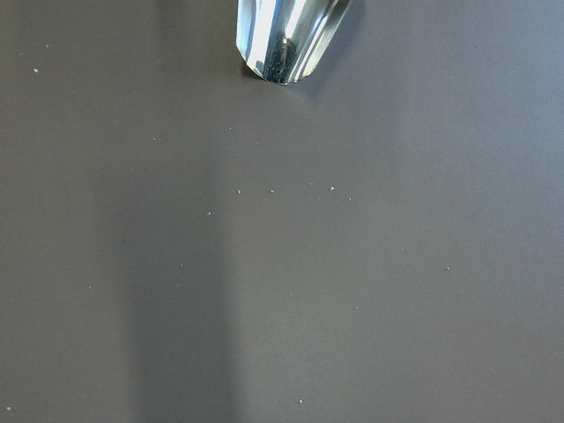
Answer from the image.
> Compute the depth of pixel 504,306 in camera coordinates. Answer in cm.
35.5
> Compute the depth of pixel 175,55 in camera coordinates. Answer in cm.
35.3
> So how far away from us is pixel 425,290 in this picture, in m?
0.355
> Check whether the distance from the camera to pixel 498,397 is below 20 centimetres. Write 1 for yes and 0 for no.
0
